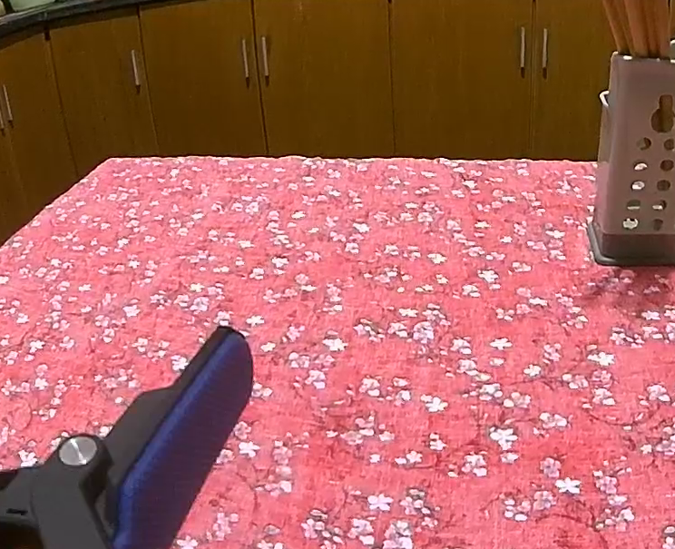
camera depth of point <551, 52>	1308 mm
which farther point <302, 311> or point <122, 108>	point <122, 108>
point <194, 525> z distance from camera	224 mm
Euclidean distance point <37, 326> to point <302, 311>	193 mm
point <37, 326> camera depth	352 mm
